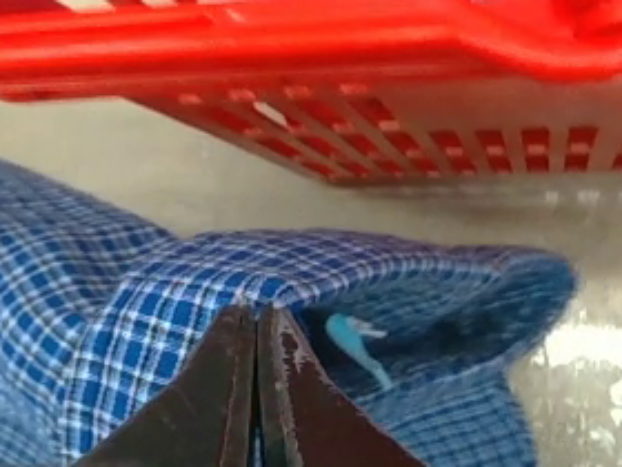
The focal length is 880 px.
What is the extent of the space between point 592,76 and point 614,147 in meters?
0.18

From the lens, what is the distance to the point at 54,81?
17.6 centimetres

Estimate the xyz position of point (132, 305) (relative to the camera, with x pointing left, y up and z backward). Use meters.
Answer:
(0.036, -0.015, -0.175)

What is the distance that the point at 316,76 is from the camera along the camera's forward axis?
169mm

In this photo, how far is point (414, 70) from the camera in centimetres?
16.6

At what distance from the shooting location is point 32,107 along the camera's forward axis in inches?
17.72

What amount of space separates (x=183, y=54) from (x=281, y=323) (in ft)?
0.20

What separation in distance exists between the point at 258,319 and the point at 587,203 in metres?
0.28

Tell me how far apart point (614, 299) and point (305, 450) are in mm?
313

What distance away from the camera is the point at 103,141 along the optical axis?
1.434ft

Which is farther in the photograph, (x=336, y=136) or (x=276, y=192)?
(x=276, y=192)

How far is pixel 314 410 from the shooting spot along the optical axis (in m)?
0.10

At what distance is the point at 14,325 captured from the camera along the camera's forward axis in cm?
19.9

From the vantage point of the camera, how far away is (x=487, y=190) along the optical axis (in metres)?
0.39

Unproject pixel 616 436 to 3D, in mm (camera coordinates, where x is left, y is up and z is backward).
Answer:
(-124, -83, -361)

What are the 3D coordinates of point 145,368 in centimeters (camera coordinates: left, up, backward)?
(3.2, -2.6, -16.6)

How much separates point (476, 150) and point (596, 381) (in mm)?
118

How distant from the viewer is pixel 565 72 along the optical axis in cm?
14.8
